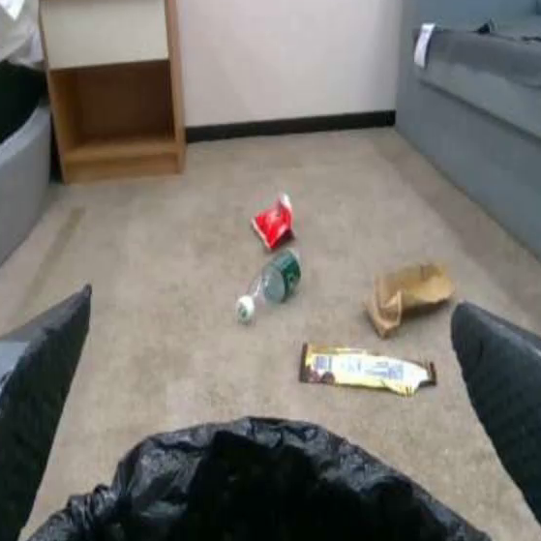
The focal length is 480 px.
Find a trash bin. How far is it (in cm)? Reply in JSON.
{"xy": [254, 540], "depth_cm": 24.5}
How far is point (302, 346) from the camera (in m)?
0.825
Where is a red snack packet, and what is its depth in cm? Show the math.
Position in the image: (274, 222)
Edges: (259, 237), (293, 209)
Size in pixels = √((293 − 259)² + (237 − 209)²) = 44 px
True size ≈ 9.9 cm
Depth = focal length × true size / size in pixels = 480 × 9.9 / 44 = 108.0 cm
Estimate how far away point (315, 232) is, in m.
1.173
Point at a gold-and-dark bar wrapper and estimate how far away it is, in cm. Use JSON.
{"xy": [367, 369], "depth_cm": 75.9}
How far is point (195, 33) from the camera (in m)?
1.729
